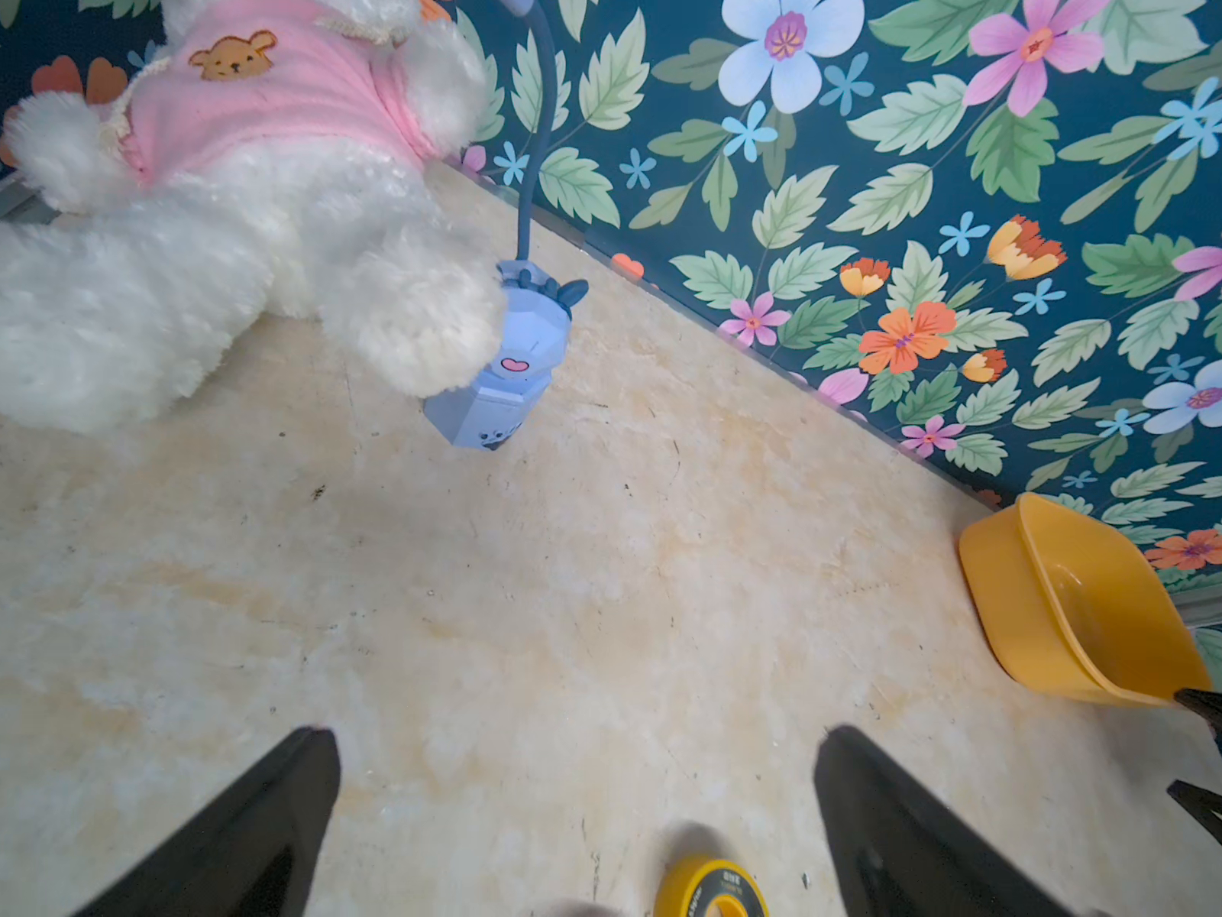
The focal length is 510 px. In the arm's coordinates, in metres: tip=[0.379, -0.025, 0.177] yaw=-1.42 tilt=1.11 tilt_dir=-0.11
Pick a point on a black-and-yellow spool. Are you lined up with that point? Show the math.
Black-and-yellow spool: pixel (709, 889)
Where the gripper would land if lowered vertically: (411, 791)
Gap right in the picture ≈ 0.139 m
Gap up in the picture ≈ -0.036 m
Picture right, in the arm's axes = (cos(yaw), sin(yaw)) = (cos(-1.42), sin(-1.42)) = (0.150, -0.989)
Picture up, in the arm's axes = (-sin(yaw), cos(yaw)) = (0.989, 0.150)
Move = gap right · picture right + gap up · picture up = 0.139 · (0.150, -0.989) + (-0.036) · (0.989, 0.150) = (-0.015, -0.143) m
New position = tip + move = (0.379, -0.025) + (-0.015, -0.143) = (0.364, -0.168) m
Distance to move = √((-0.015)² + (-0.143)²) = 0.144 m
Lined up (within 0.02 m)? 0.144 ≥ 0.02, so no
